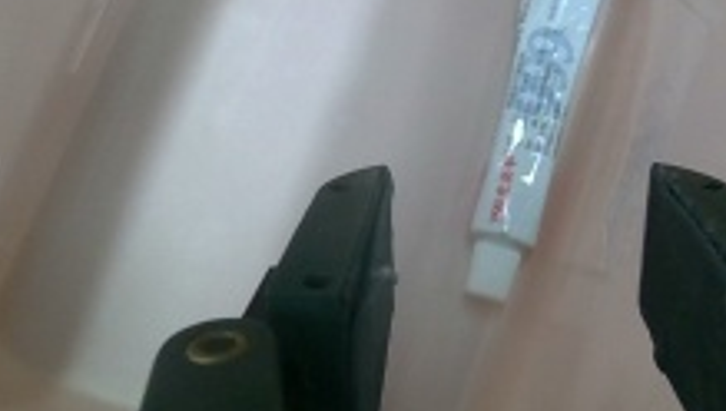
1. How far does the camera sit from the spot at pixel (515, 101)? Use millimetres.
I'd say 224 millimetres.
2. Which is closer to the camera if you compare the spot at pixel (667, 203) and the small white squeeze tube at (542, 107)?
The spot at pixel (667, 203).
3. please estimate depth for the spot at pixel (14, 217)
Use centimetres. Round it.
22 centimetres, roughly.
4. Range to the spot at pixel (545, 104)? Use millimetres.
It's 222 millimetres away.
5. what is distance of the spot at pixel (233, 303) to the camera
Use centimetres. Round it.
About 22 centimetres from the camera.
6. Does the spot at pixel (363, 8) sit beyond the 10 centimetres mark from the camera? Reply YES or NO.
YES
